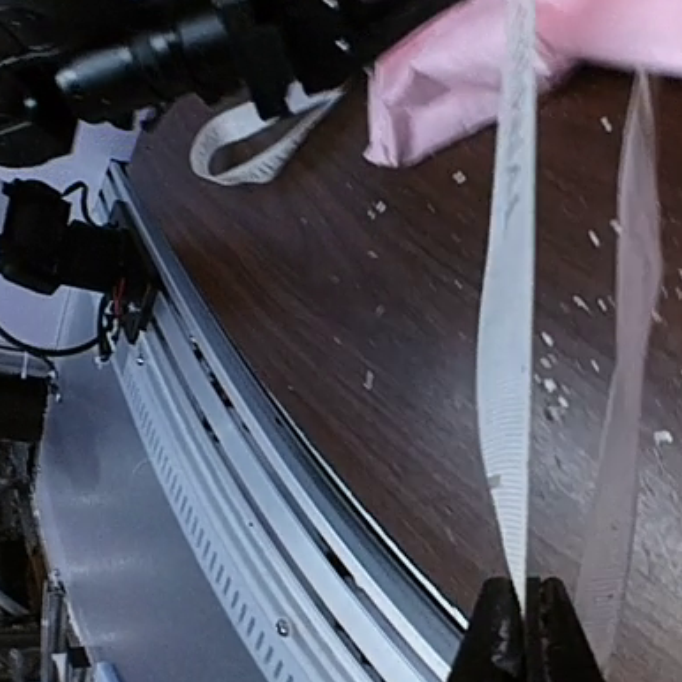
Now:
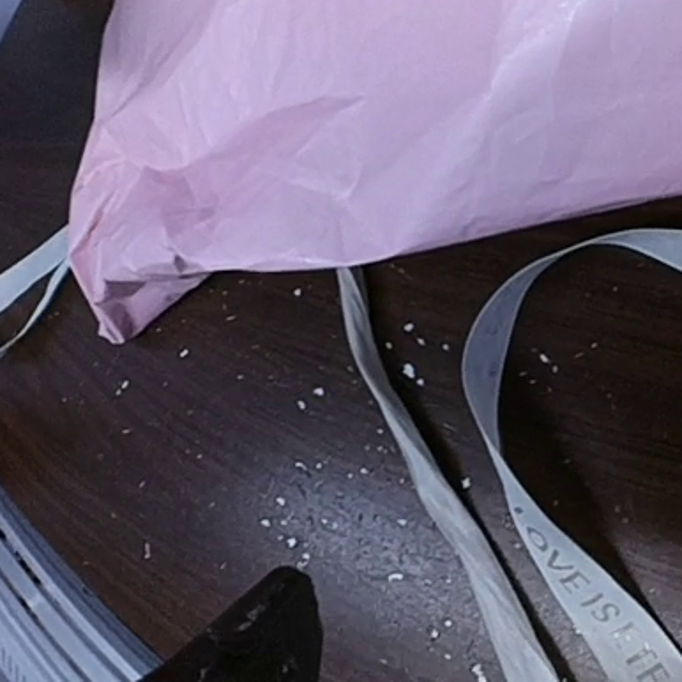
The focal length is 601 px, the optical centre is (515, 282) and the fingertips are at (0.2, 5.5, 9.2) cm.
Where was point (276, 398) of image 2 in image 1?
[566, 230]
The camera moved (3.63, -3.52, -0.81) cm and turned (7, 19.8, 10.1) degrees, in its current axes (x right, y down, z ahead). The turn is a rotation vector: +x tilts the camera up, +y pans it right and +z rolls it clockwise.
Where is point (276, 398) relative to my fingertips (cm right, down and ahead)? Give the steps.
In image 1: (566, 230)
Lens distortion: too large to triangulate
Estimated depth ≈ 22.5 cm
Right of the camera ≈ -9.6 cm
Down from the camera ≈ 4.7 cm
Offset = (right, down, depth) − fingertips = (-9.6, 4.7, 22.5) − (0.2, 5.5, 9.2) = (-9.8, -0.8, 13.3) cm
Between the fingers? no
